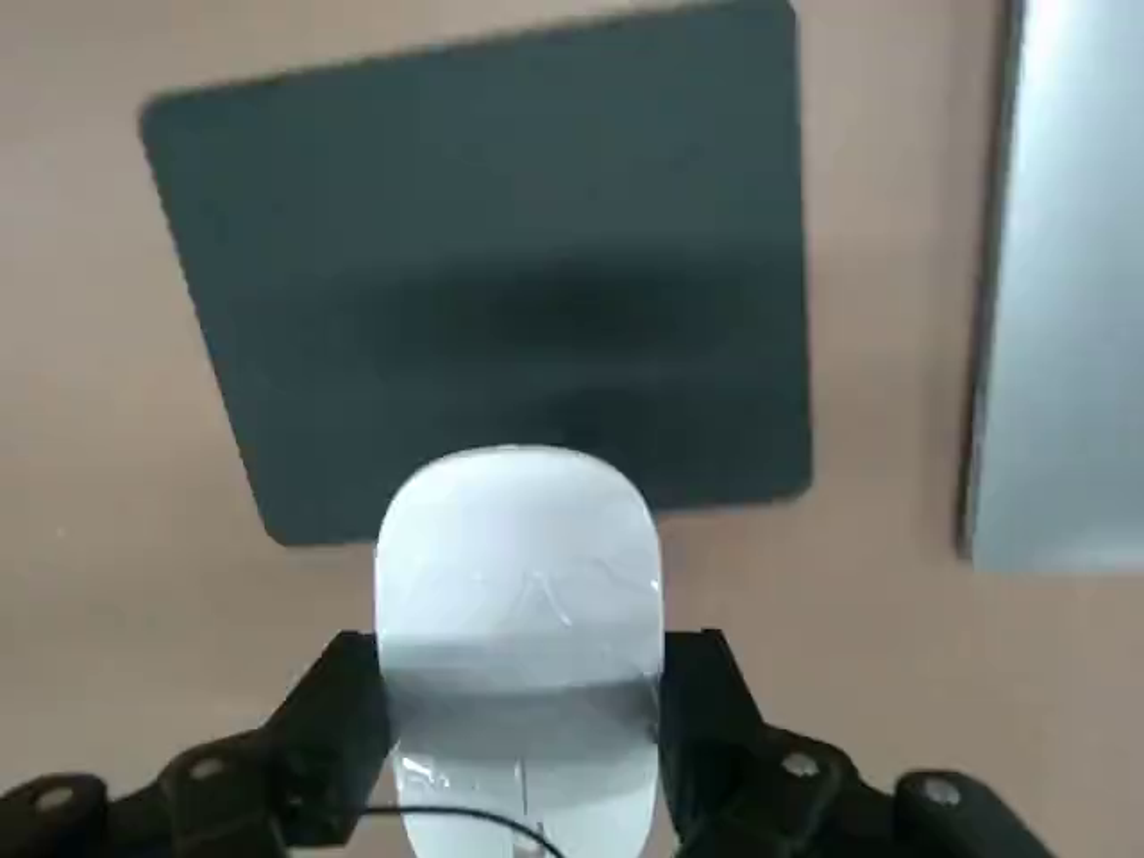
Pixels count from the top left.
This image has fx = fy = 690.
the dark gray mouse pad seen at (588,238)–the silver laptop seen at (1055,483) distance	0.179 meters
